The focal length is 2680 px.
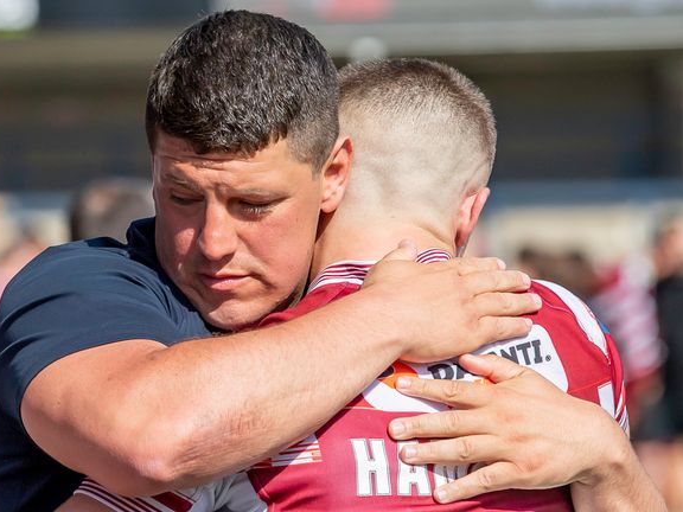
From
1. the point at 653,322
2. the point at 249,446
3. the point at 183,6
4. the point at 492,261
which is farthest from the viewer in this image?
the point at 183,6

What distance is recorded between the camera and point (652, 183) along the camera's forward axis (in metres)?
40.3

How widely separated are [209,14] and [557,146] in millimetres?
37218

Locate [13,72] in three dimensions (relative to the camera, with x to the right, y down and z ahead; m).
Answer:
(-5.03, -2.81, 41.03)

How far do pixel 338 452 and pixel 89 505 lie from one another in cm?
40

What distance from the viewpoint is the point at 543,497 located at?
466 centimetres

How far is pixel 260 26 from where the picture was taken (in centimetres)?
451

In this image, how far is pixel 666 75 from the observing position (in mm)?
40529

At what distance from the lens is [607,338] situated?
5.06 meters

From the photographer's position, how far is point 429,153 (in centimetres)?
484

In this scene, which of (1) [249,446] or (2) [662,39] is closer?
(1) [249,446]

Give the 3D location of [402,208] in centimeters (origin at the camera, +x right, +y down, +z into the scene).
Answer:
(11, -9, 477)

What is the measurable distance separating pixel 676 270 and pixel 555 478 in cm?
1603

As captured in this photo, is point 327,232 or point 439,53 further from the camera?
point 439,53

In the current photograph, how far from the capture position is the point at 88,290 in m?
4.33

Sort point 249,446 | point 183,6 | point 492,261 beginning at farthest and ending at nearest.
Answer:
point 183,6 > point 492,261 > point 249,446

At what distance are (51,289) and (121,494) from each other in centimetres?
43

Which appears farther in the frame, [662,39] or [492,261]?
[662,39]

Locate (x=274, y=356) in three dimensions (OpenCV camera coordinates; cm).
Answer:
(-10, 15, 403)

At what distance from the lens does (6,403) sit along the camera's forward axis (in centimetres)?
428

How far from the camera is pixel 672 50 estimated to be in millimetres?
38809

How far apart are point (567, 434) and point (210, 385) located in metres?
0.81

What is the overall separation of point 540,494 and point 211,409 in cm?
94
